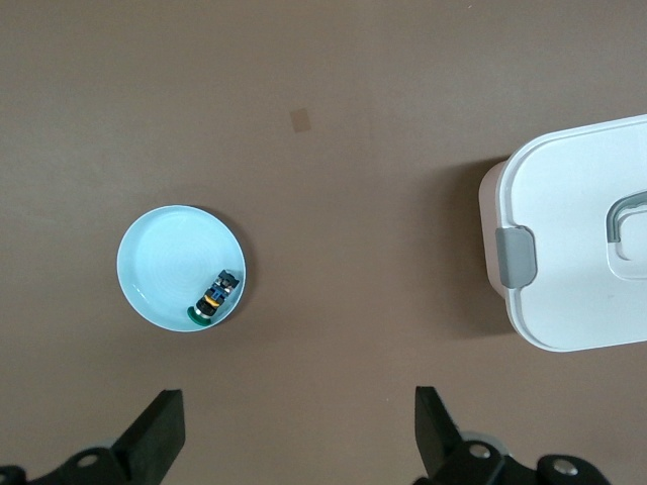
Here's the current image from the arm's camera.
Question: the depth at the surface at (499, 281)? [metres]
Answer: That's 0.461 m.

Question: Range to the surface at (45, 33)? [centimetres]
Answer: The camera is 52.6 cm from the surface at (45, 33).

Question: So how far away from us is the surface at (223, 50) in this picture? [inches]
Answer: Its depth is about 20.6 in.

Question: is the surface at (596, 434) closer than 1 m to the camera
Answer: Yes

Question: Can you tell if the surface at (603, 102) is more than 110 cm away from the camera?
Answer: No

